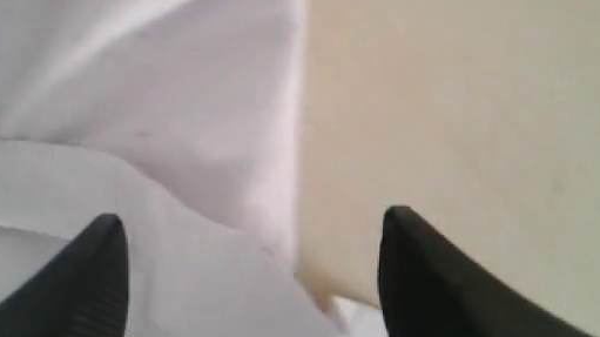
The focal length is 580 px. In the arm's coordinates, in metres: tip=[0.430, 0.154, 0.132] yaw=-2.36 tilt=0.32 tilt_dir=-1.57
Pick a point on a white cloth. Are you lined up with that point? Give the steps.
White cloth: pixel (98, 34)
Spot straight below the gripper: (184, 136)
Gap right in the image ≈ -0.034 m
Gap up in the image ≈ 0.042 m
Image right, in the arm's axes = (cos(yaw), sin(yaw)) = (cos(-2.36), sin(-2.36)) = (-0.710, -0.704)
Image up, in the arm's axes = (-sin(yaw), cos(yaw)) = (0.704, -0.710)
Move = gap right · image right + gap up · image up = -0.034 · (-0.710, -0.704) + 0.042 · (0.704, -0.710) = (0.054, -0.006) m
Target = tip + move = (0.430, 0.154) + (0.054, -0.006) = (0.484, 0.148) m
Length of the move = √(0.054² + (-0.006)²) = 0.054 m
Lined up (within 0.02 m)? 0.054 ≥ 0.02, so no
